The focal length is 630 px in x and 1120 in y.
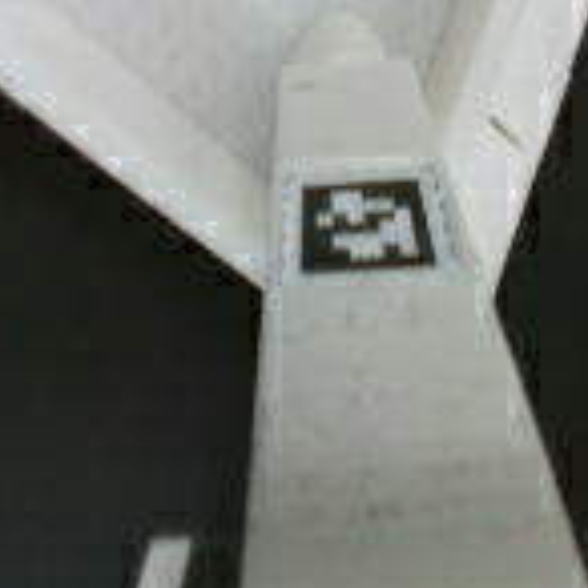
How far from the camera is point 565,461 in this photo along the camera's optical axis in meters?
0.215

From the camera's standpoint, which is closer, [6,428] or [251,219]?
[251,219]

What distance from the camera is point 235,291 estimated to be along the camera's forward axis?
0.628 feet

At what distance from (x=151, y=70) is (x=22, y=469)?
0.078m

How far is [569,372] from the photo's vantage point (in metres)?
0.207

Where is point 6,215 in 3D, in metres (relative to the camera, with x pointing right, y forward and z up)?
(-0.078, 0.181, 0.012)

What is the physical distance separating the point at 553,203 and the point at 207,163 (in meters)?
0.108

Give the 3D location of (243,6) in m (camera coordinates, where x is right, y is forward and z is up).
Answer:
(-0.013, 0.171, 0.044)

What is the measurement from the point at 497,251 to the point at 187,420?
9.7cm

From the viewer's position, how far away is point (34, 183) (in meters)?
0.180

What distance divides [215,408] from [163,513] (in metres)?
0.025

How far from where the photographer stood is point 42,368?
191mm

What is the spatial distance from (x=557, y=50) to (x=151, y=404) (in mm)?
129

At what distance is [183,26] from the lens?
17.1 cm

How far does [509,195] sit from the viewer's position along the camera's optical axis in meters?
0.164

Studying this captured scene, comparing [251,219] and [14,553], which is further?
[14,553]

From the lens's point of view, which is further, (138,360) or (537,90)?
(138,360)

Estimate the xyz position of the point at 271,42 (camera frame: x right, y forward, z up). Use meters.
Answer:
(-0.006, 0.174, 0.039)

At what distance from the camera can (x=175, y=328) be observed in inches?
7.56

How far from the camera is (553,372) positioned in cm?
20.7
